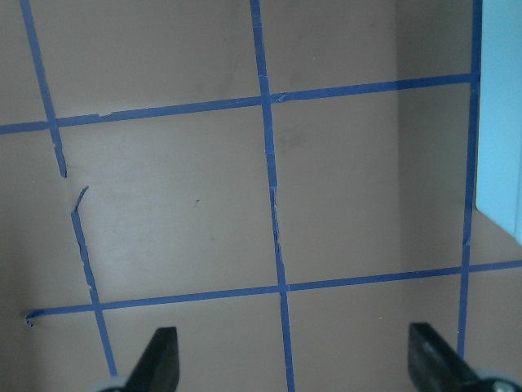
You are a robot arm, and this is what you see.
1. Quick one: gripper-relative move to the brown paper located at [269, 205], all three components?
Left: 0.4 centimeters / up: 1.2 centimeters / forward: 31.1 centimeters
